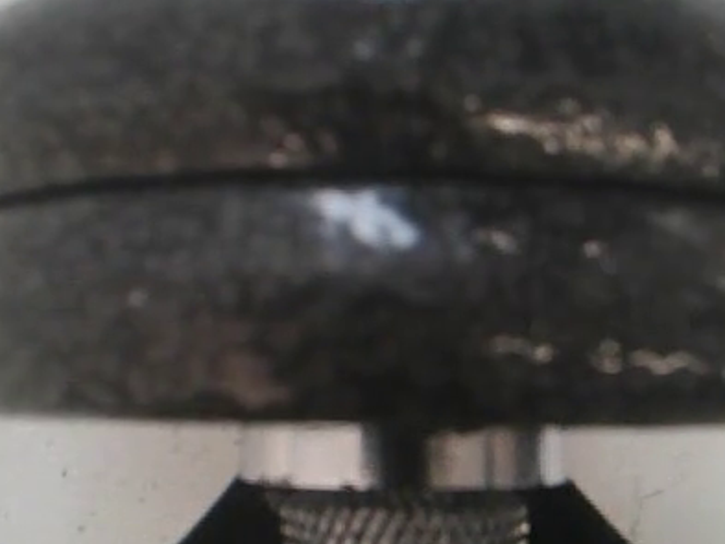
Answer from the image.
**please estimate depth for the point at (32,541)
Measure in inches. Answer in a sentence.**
The point at (32,541) has a depth from the camera of 5.5 in.

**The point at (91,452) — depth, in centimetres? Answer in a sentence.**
In camera coordinates, the point at (91,452) has a depth of 14.1 cm.

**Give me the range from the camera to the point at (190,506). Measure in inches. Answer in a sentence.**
The depth of the point at (190,506) is 5.6 in.

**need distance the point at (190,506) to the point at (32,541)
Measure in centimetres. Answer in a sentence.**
A string stretched from the point at (190,506) to the point at (32,541) would measure 2.4 cm.

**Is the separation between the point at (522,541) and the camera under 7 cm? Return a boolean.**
False

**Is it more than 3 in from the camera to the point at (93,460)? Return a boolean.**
True

